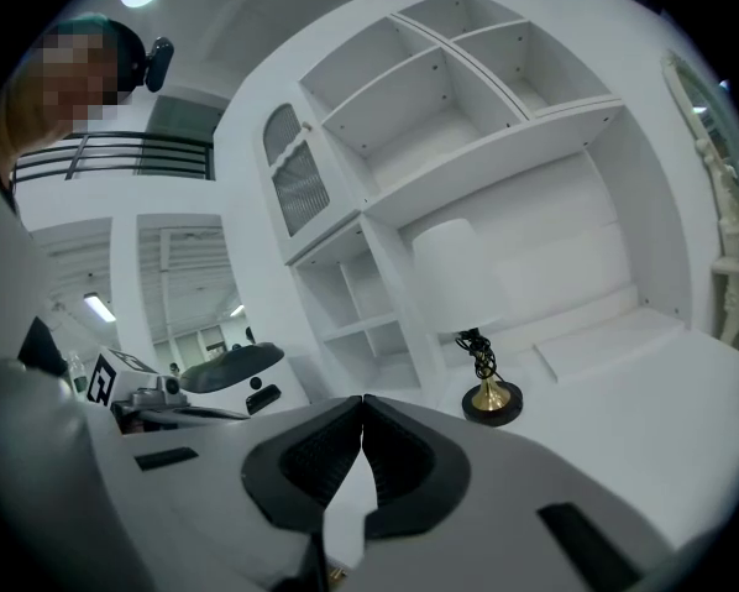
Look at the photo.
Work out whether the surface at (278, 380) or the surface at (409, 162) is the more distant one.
the surface at (278, 380)

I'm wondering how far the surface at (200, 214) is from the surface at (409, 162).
194.9 centimeters

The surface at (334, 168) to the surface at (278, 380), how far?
83.9 centimeters

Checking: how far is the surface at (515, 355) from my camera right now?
46.4 centimeters

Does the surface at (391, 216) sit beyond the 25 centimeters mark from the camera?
yes

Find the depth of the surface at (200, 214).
133.5 centimeters

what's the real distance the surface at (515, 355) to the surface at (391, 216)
54.5 centimeters

